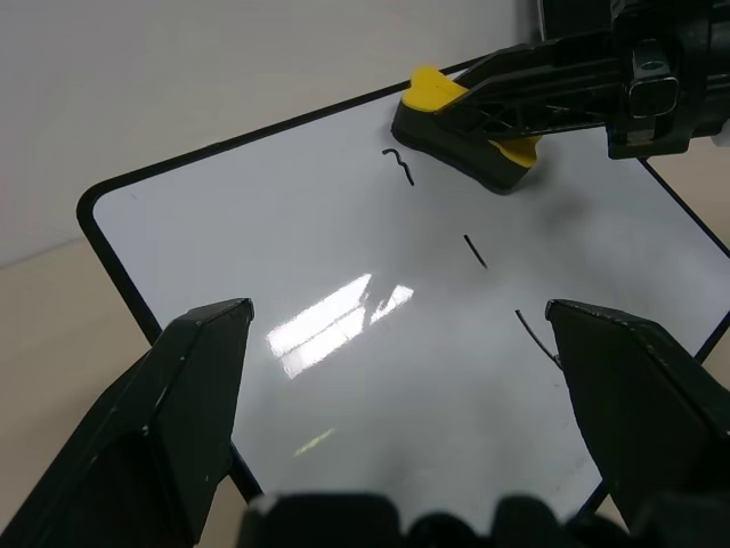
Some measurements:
So how far is the eraser at (432, 134) from the spot at (397, 209), in metres?
0.038 meters
Do you think the spot at (705, 260) or the eraser at (432, 134) is closer to the camera?
the eraser at (432, 134)
Tell me if the spot at (397, 209) is nearer to the camera than 0.09 meters. Write 1 for yes and 0 for no.
0
